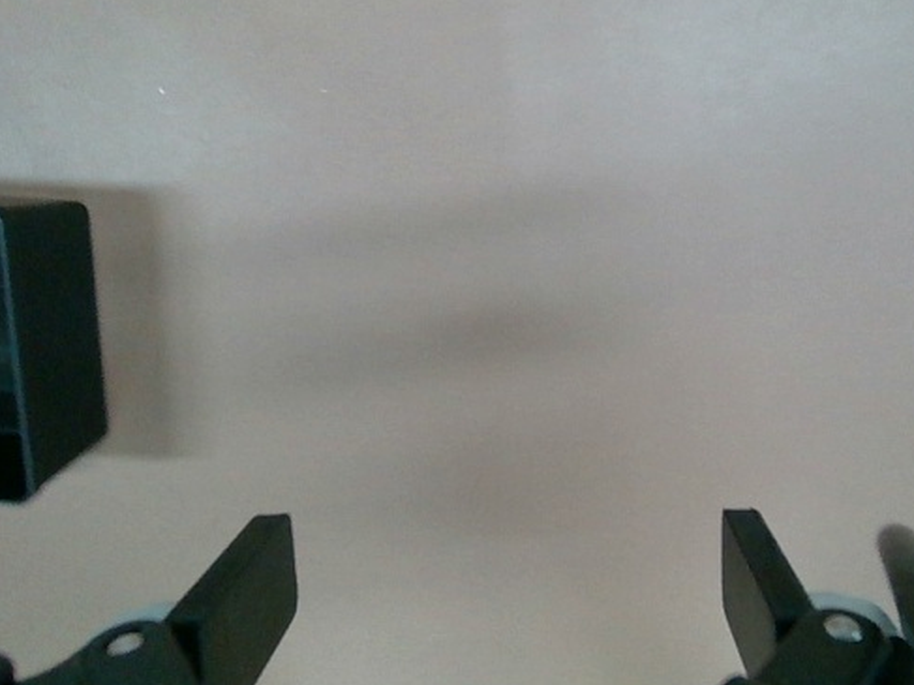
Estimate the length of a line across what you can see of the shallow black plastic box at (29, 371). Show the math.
Real size ≈ 23.0 cm
Edges: (29, 201), (29, 496)
Size in pixels = 496 − 201 = 295 px
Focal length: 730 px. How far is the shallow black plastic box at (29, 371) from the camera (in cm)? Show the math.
Depth = focal length × real size / size in pixels = 730 × 23.0 / 295 = 56.9 cm
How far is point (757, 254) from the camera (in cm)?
58.7
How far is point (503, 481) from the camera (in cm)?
64.6
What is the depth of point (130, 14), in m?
0.595
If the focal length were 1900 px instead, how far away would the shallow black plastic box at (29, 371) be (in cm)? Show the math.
Depth = focal length × real size / size in pixels = 1900 × 23.0 / 295 = 148.1 cm
